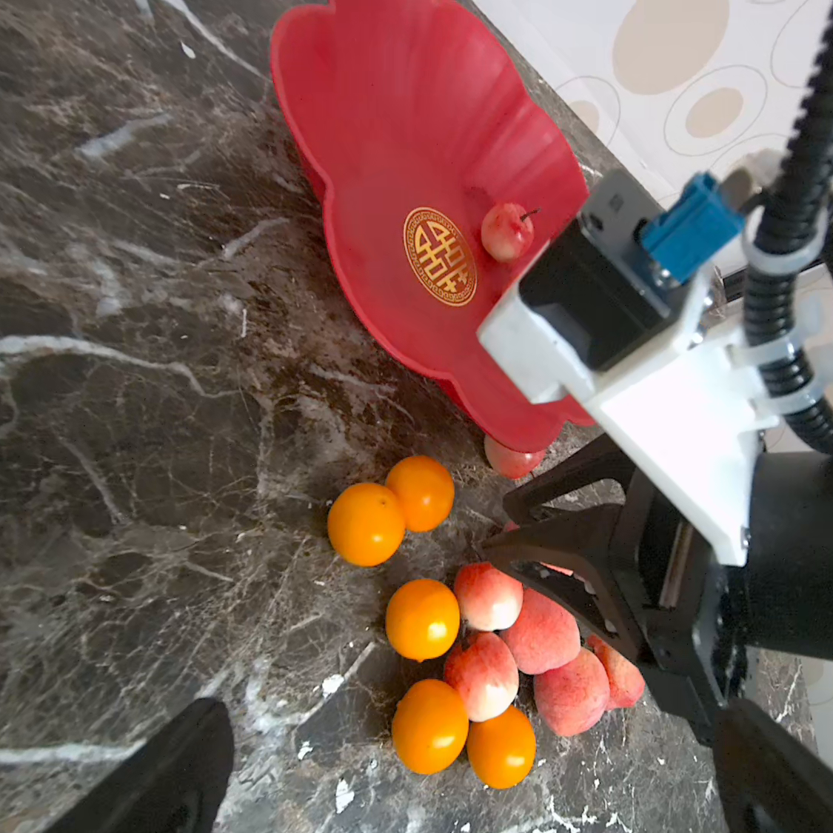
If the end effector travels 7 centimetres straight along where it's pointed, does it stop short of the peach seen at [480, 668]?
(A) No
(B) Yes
(B)
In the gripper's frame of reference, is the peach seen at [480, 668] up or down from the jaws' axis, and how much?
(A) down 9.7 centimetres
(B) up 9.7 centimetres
(A)
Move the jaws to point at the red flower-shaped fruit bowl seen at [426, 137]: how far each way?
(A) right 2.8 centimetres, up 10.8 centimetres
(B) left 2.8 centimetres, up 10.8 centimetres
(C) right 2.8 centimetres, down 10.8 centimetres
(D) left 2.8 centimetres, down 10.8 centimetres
(B)
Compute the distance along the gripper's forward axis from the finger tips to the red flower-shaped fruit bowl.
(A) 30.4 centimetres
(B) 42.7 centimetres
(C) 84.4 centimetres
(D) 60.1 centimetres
(A)
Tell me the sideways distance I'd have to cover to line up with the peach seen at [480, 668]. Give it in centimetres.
Right 0.5 centimetres
